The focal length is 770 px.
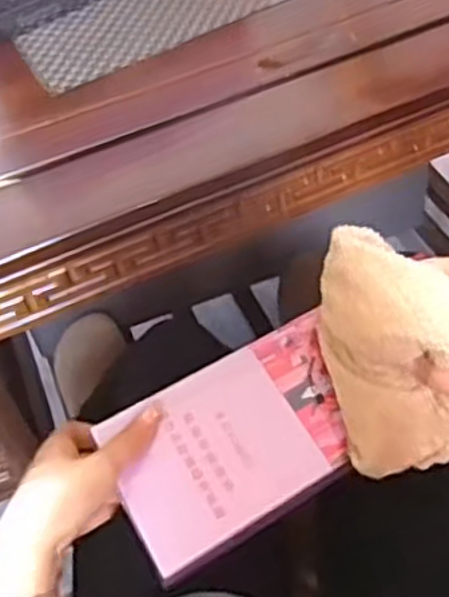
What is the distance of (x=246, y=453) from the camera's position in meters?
0.516

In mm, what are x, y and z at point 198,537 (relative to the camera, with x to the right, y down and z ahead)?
(-15, 136, 484)

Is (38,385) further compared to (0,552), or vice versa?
(38,385)

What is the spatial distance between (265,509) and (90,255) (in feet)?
0.677

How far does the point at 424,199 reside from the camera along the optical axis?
3.948 ft

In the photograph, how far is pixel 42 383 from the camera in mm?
1106

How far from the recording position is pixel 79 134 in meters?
0.578

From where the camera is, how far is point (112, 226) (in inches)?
21.91

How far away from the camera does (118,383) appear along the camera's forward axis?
0.657m

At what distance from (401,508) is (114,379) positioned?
0.806 feet

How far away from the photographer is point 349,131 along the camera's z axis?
56.8cm

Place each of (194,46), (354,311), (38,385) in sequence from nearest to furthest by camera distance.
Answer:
(354,311) → (194,46) → (38,385)

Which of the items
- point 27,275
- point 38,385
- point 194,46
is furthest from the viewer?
point 38,385

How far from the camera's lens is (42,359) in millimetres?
1132

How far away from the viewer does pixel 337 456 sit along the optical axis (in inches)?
20.37

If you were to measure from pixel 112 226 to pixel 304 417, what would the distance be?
187 mm

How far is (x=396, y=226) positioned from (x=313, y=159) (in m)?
0.698

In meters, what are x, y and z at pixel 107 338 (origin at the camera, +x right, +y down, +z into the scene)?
(-0.151, 0.048, 1.031)

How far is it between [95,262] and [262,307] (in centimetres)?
62.6

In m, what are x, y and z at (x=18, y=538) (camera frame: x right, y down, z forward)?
(-0.106, 0.121, 0.433)

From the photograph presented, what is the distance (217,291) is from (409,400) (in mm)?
674

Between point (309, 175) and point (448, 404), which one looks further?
point (309, 175)

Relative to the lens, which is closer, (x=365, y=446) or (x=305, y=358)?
(x=365, y=446)
